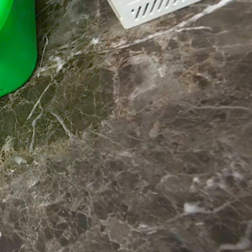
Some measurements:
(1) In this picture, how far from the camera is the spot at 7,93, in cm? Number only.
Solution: 32.1
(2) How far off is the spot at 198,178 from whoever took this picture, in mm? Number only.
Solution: 224
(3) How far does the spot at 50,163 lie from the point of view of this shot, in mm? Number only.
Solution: 266
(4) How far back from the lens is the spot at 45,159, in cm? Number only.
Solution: 27.0
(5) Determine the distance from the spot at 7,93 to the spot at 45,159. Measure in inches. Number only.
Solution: 4.0
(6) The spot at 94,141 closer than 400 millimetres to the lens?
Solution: yes
